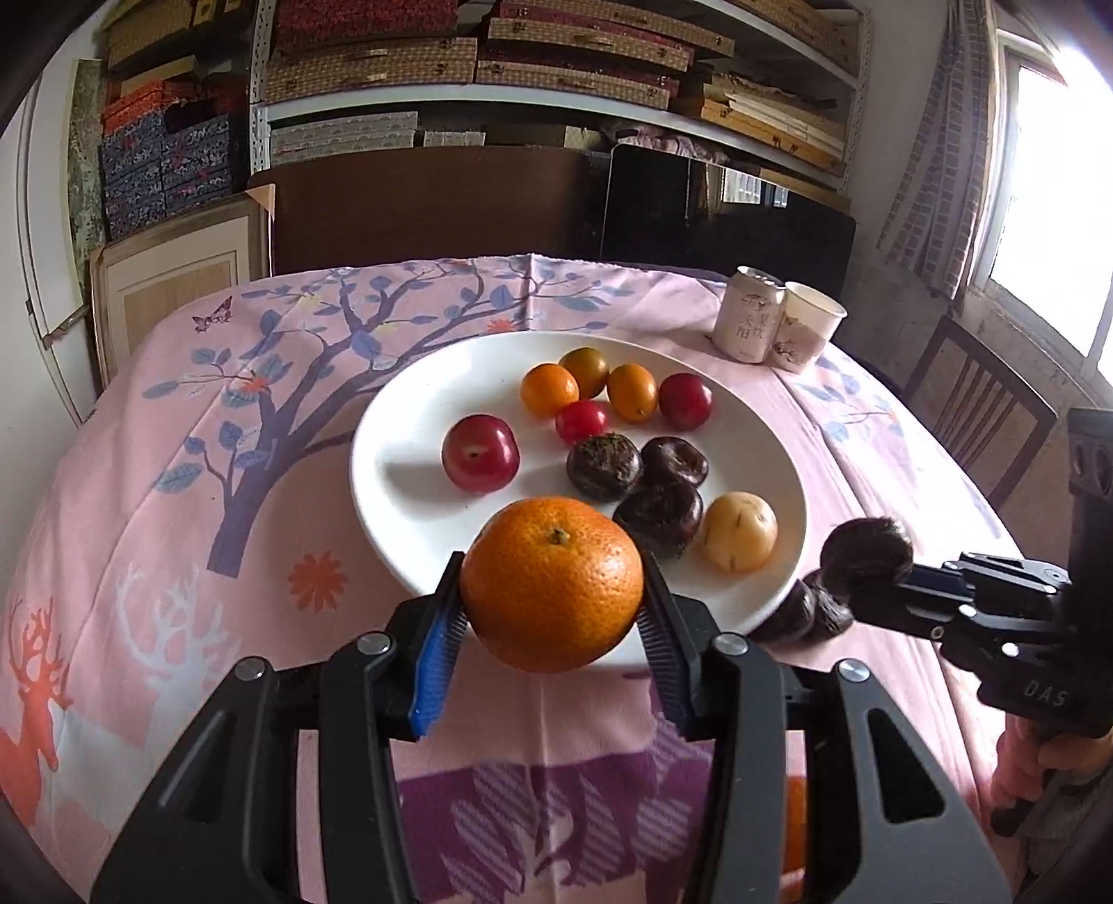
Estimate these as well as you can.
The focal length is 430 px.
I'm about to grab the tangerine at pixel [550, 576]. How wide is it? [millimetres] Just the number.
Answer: 42
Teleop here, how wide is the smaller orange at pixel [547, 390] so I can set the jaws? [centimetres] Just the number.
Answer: 3.5
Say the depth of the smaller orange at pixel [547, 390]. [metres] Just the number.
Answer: 0.262
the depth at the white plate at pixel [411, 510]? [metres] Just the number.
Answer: 0.207
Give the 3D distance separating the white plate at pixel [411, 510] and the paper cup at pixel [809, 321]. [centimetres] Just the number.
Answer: 39.9
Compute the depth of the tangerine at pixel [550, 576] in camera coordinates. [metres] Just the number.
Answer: 0.089
